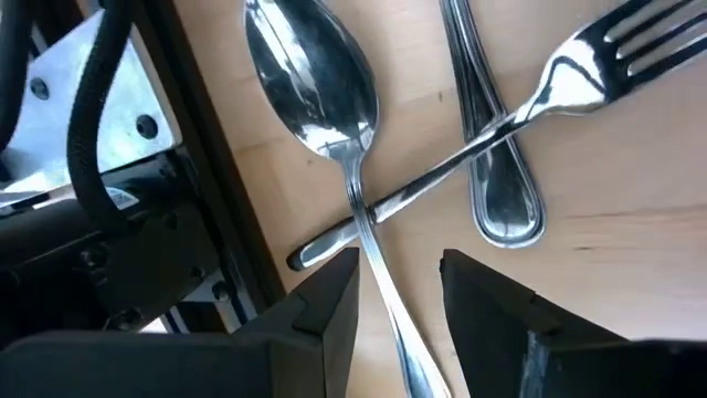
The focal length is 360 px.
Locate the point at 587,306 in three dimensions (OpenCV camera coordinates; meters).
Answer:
(0.075, 0.034, 0.115)

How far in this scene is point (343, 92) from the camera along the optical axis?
11.3cm

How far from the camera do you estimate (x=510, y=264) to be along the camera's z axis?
0.12 metres

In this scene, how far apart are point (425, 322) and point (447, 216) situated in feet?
0.16

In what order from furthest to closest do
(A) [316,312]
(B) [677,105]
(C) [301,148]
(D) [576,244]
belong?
1. (C) [301,148]
2. (D) [576,244]
3. (B) [677,105]
4. (A) [316,312]

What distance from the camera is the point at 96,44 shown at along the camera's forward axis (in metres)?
0.11

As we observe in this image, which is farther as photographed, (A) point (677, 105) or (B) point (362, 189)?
(B) point (362, 189)

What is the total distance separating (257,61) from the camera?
115mm

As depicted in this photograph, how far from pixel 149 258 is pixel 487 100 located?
0.12 m

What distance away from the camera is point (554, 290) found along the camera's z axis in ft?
0.39

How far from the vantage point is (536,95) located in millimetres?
97

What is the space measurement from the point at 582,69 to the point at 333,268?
0.266 ft

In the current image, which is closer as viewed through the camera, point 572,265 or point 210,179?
point 572,265

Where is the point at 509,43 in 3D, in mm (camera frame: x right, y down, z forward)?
(42, -43, 97)

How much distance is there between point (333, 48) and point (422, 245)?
7.4 centimetres

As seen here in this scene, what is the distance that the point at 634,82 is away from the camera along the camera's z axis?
88 mm

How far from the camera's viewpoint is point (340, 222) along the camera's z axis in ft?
0.46

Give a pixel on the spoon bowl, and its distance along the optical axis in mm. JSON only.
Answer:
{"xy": [312, 77], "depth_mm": 112}
